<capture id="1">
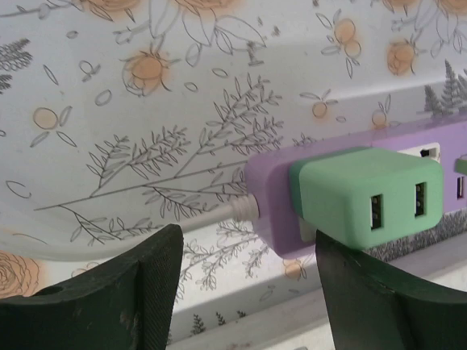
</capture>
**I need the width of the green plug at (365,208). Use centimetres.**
5.4cm

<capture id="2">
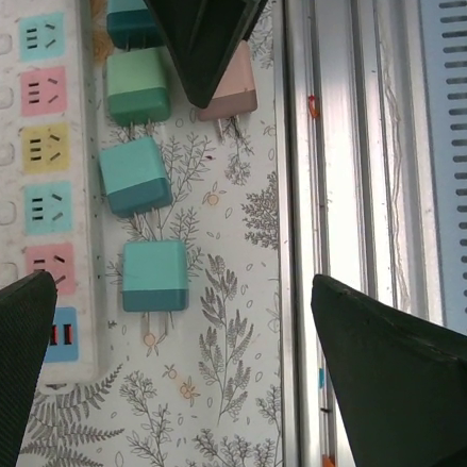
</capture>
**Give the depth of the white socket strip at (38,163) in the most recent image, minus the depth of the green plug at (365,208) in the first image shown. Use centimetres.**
18.2cm

